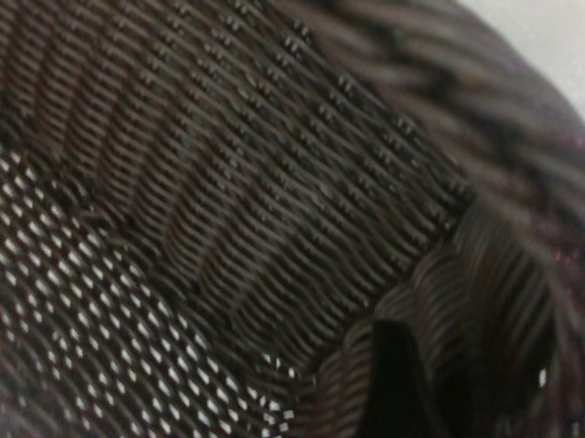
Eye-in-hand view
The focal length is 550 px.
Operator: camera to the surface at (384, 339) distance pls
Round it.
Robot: Around 0.11 metres.
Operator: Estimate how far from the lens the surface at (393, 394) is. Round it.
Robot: I'd say 0.09 metres.
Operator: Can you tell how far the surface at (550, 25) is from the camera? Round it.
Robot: Close to 0.16 metres.
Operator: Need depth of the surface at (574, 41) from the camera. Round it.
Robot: Estimated at 0.15 metres.
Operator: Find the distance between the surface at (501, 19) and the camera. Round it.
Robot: I'd estimate 0.16 metres.
